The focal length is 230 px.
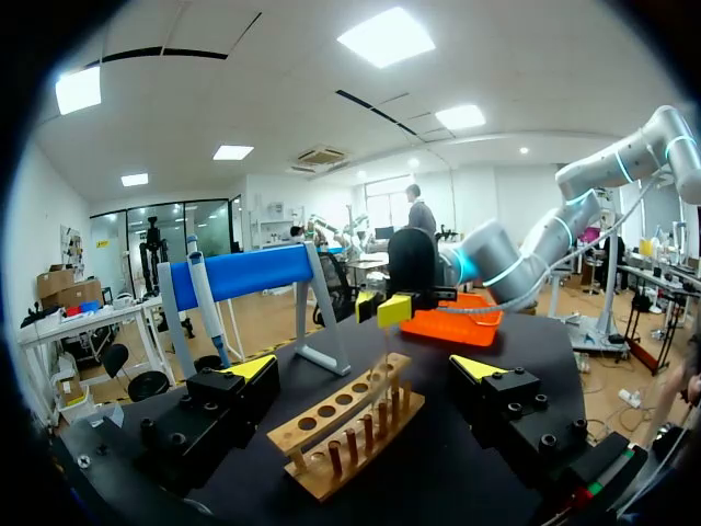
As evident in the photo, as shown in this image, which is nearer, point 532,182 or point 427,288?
point 427,288

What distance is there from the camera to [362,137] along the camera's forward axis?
331.4 centimetres

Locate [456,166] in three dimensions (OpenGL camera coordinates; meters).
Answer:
(2.118, 2.445, -4.532)

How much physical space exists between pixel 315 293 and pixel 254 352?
201.0 centimetres

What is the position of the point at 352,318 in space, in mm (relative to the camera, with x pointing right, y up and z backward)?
(-33, -147, -771)

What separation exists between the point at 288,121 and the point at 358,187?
3.689m

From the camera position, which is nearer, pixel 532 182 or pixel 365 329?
pixel 365 329

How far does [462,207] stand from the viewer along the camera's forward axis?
15.270ft

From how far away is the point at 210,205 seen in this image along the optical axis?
4.700 m

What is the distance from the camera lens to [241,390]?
6.8cm

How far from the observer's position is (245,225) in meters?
4.496

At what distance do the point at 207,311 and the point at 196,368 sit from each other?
1496mm

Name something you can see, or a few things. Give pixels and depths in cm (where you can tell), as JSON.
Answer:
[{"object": "rack", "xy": [351, 421], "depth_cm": 30.1}, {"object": "tube", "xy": [386, 378]}]

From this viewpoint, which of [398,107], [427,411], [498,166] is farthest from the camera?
[498,166]

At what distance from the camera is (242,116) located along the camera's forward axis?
207.6cm

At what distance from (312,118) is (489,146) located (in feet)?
9.801

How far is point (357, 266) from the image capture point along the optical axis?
216.1cm

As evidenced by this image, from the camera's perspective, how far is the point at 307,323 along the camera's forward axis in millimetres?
2780
